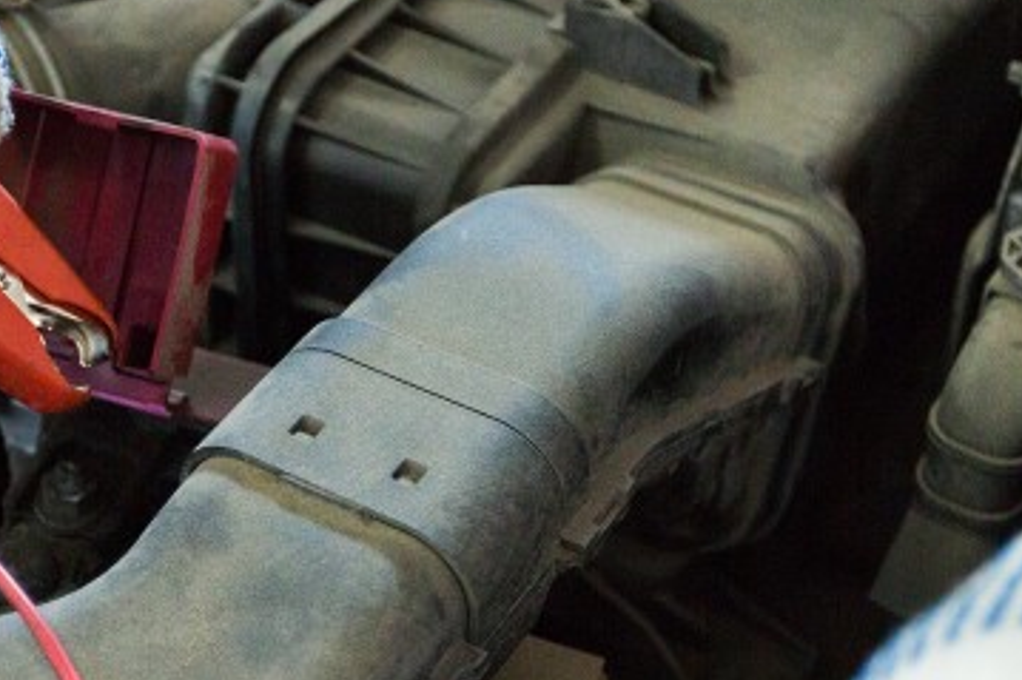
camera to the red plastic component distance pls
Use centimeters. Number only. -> 60.4
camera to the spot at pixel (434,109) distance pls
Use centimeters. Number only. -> 64.2
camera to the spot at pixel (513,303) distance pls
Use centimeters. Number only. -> 54.1
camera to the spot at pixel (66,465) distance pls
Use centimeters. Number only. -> 61.0
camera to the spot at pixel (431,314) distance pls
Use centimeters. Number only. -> 53.9
